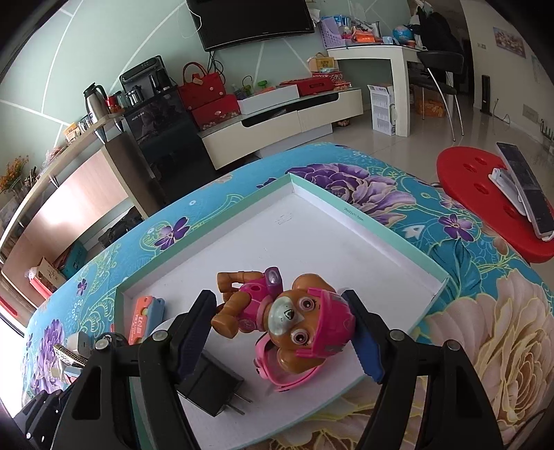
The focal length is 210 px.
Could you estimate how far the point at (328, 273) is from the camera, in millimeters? 192 mm
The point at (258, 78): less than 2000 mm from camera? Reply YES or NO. YES
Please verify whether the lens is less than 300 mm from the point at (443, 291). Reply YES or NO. YES
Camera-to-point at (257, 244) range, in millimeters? 244 mm
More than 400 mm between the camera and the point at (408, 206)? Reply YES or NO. NO
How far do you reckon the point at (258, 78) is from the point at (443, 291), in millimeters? 1723 mm
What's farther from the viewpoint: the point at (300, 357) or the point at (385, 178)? The point at (385, 178)
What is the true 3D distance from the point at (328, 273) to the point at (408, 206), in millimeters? 134 mm
